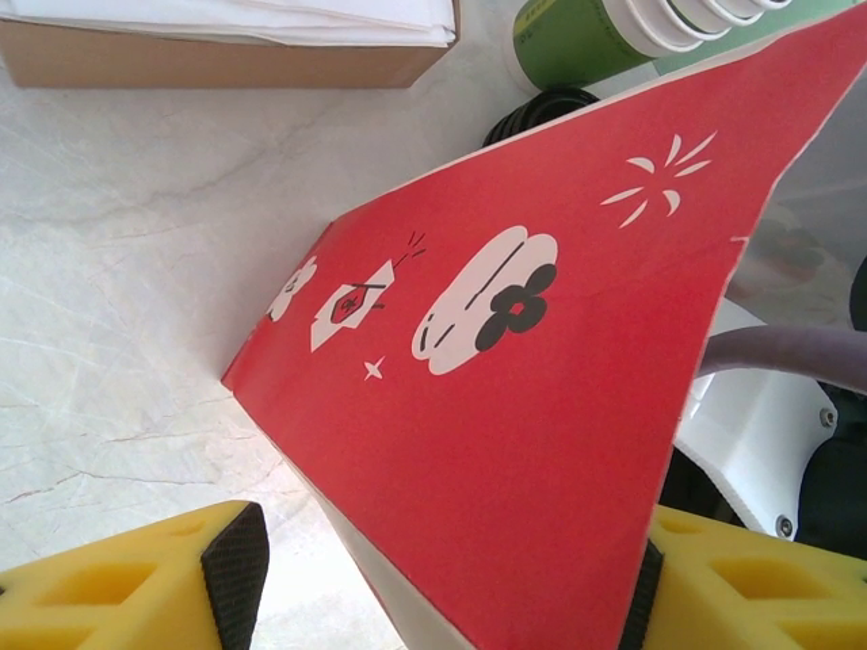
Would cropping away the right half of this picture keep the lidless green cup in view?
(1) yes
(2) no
(2)
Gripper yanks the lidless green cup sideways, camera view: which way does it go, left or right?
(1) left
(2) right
(1)
